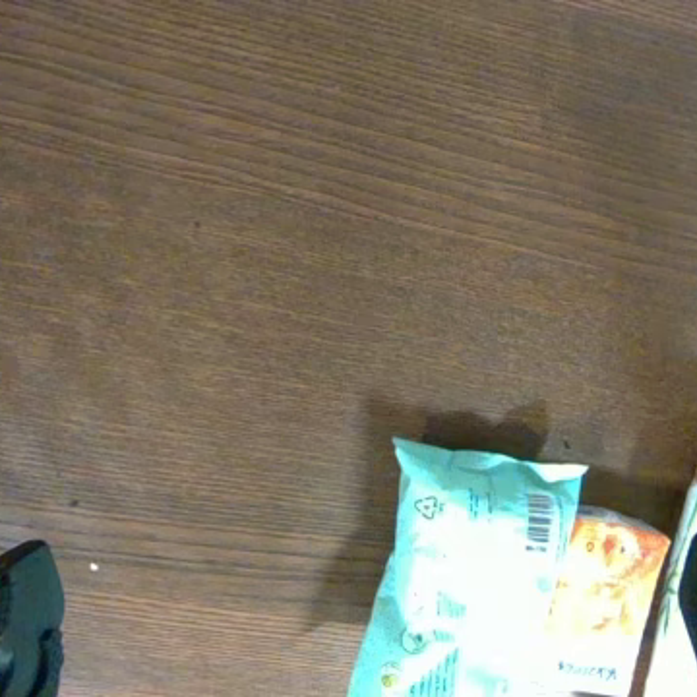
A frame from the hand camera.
> After rotating the image 180 degrees, would the teal packet near (454, 641) be shown lower than the barcode near (539, 529)?
no
> Turn this picture through a full turn: is the teal packet near (454, 641) then on the left or right of it?
right
> If the image were mirrored left to right before planning, on which side, left or right, would the barcode near (539, 529) appear?
left
